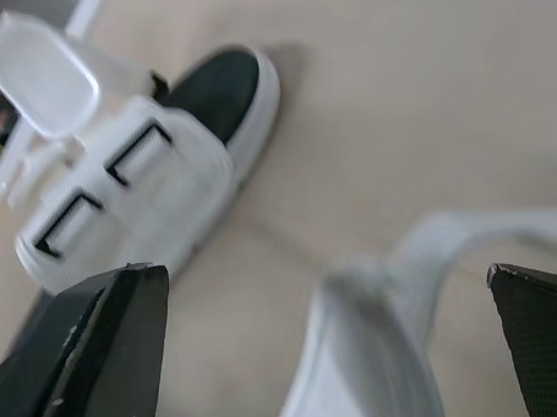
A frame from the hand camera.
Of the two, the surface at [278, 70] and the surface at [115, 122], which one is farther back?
surface at [278, 70]

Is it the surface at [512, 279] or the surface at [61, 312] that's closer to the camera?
surface at [61, 312]

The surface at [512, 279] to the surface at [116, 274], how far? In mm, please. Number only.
75

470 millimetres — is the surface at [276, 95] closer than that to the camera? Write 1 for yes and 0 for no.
1

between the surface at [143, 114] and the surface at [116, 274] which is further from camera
surface at [143, 114]

